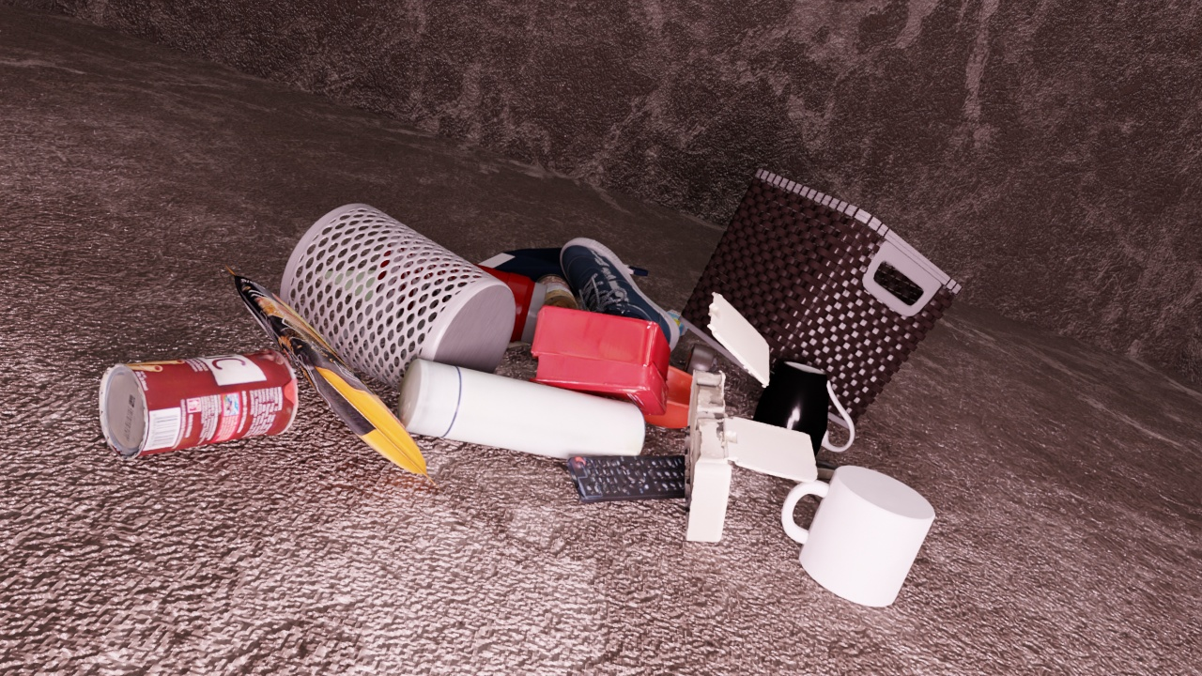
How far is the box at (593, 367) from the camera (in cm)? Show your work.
Edge pixels: (532, 344), (668, 373)
Actual span parallel to the image plane ≈ 14.4 cm
Span in the image = √((668 − 532)² + (373 − 344)²) = 139 px
Focal length ≈ 860 px
Depth = focal length × actual span ÷ span in the image = 860 × 14.4 ÷ 139 = 89.1 cm
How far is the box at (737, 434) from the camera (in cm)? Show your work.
Edge pixels: (715, 293), (720, 539)
Actual span parallel to the image plane ≈ 21.7 cm
Span in the image = √((720 − 715)² + (539 − 293)²) = 246 px
Depth = focal length × actual span ÷ span in the image = 860 × 21.7 ÷ 246 = 75.9 cm
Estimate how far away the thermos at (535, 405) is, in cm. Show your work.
Edge pixels: (400, 391), (644, 441)
Actual span parallel to the image plane ≈ 23.3 cm
Span in the image = √((644 − 400)² + (441 − 391)²) = 249 px
Depth = focal length × actual span ÷ span in the image = 860 × 23.3 ÷ 249 = 80.5 cm
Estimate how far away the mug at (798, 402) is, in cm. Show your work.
Edge pixels: (765, 386), (854, 437)
Actual span parallel to the image plane ≈ 12.3 cm
Span in the image = √((854 − 765)² + (437 − 386)²) = 103 px
Depth = focal length × actual span ÷ span in the image = 860 × 12.3 ÷ 103 = 102.7 cm
